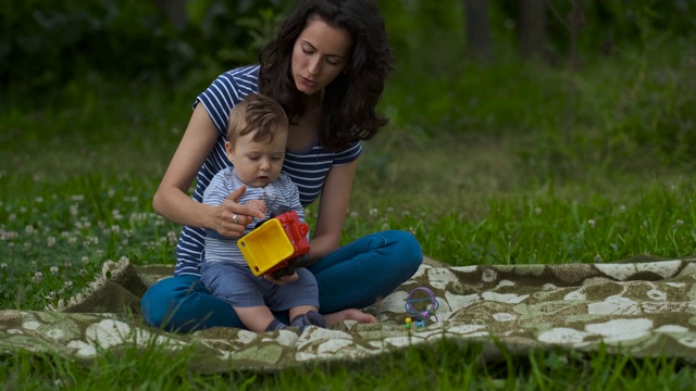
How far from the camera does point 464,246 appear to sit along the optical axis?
9.59 m

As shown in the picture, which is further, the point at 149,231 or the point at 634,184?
the point at 634,184

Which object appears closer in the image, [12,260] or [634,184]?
[12,260]

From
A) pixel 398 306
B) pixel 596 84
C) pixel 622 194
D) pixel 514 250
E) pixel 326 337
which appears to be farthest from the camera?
pixel 596 84

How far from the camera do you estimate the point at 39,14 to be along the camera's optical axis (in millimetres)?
19150

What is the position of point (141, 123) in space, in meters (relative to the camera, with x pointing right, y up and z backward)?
(-1.77, 0.62, -17.97)

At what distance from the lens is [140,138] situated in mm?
16810

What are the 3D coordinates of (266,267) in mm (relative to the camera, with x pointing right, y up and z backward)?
(-269, -240, -6925)

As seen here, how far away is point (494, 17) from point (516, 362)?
88.2ft

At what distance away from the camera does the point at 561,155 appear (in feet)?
48.9

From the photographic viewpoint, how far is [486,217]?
10852mm

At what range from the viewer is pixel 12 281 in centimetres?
869

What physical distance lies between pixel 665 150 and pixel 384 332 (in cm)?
767

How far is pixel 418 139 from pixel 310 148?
28.1ft

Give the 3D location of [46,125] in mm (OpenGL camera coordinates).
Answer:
(-2568, 597, -17758)

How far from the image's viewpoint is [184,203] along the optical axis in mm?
7151

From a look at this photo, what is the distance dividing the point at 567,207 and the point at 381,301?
9.98 feet

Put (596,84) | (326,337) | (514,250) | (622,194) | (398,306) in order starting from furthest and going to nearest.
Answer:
1. (596,84)
2. (622,194)
3. (514,250)
4. (398,306)
5. (326,337)

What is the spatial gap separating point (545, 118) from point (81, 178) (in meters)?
6.35

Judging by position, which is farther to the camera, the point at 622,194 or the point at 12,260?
the point at 622,194

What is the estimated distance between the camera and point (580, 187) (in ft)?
42.2

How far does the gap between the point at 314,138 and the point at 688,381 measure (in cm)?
268

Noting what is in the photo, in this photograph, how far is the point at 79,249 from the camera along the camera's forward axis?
988 cm
